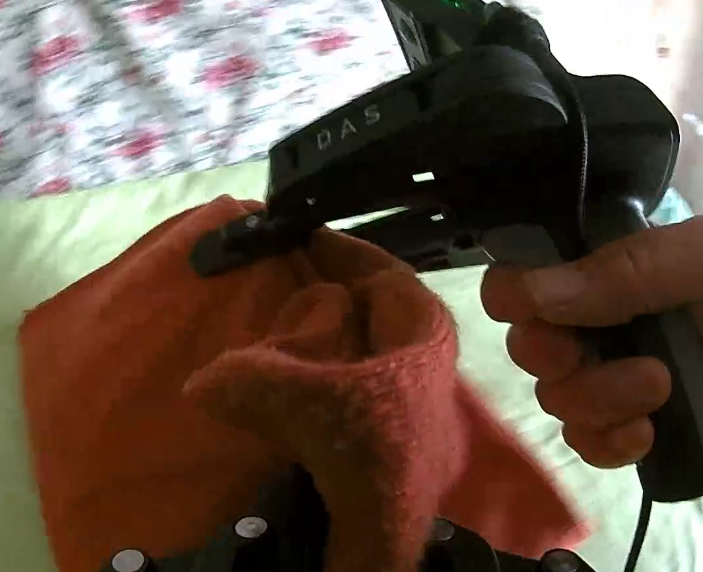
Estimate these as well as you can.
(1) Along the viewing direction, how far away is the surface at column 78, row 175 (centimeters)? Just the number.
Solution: 35.8
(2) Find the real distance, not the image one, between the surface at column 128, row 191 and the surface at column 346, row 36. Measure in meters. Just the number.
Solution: 0.300
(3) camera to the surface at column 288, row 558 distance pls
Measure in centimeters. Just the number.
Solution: 6.9
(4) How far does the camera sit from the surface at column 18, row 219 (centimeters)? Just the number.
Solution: 31.3
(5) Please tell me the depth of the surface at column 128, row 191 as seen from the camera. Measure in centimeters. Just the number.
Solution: 38.1
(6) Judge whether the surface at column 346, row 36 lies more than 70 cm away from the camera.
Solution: no
